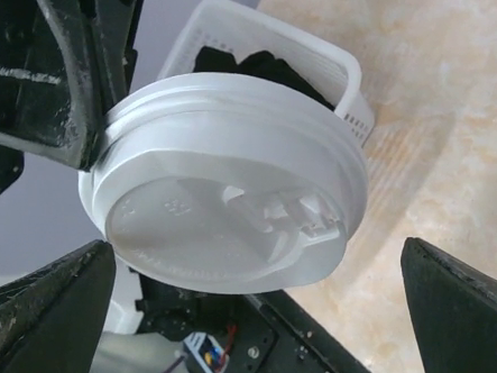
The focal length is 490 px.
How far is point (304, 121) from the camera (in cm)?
12.3
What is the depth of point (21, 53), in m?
0.175
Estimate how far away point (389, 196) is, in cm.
52.8
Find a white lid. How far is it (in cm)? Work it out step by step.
Location: (222, 190)
Edge pixels: (104, 154), (362, 218)
Size in the image = sqrt((362 - 104)**2 + (218 - 154)**2) = 266 px
True size ~ 7.4 cm
Distance from the camera = focal length * true size / size in the image = 490 * 7.4 / 266 = 13.6 cm
